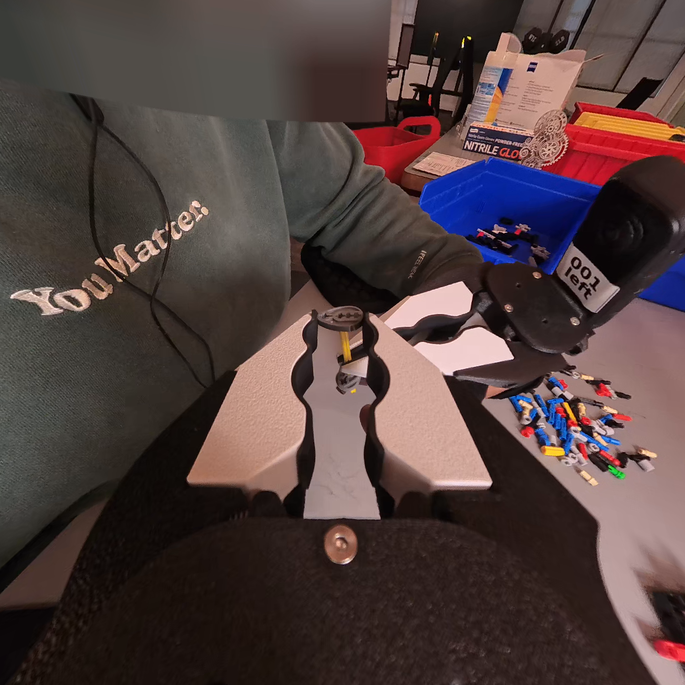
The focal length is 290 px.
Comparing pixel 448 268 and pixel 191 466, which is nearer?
pixel 191 466

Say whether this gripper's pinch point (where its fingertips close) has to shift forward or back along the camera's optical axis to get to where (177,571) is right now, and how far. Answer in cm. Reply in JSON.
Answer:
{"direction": "back", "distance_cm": 10.7}

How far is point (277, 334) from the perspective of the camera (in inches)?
12.85

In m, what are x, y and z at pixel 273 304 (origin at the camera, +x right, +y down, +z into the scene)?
(-0.073, -0.040, 0.303)

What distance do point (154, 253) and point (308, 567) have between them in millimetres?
189

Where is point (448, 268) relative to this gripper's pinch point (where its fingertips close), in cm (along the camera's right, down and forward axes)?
(10.4, -5.8, 12.9)

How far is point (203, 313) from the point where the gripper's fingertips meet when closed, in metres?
0.12

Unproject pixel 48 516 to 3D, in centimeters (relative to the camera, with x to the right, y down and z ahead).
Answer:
(-16.7, 9.9, 16.3)

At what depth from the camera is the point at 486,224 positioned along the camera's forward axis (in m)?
0.59

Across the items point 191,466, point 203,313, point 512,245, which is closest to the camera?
point 191,466

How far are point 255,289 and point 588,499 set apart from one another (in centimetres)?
33.1

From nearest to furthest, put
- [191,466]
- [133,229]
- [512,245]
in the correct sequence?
[191,466], [133,229], [512,245]

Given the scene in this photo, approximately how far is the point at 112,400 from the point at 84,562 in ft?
0.47

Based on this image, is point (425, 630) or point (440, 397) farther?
point (440, 397)

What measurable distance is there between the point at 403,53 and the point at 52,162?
3.98m

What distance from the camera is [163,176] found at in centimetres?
17.2

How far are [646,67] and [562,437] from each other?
27.311 ft

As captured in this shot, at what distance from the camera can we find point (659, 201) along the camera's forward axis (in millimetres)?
123

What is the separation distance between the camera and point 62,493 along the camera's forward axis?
16.0cm

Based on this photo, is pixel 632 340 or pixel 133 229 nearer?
pixel 133 229

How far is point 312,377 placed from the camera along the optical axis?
114 millimetres

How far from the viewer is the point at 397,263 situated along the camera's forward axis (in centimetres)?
33.7

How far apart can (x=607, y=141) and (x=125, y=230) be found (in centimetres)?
104.3

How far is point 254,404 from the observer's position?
0.270ft

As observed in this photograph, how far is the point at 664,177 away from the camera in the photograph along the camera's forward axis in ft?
0.41

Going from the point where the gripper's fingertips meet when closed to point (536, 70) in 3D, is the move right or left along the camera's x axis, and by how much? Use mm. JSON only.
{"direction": "right", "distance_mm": 568}

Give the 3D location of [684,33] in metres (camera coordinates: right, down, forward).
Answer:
(5.442, -4.920, 4.574)
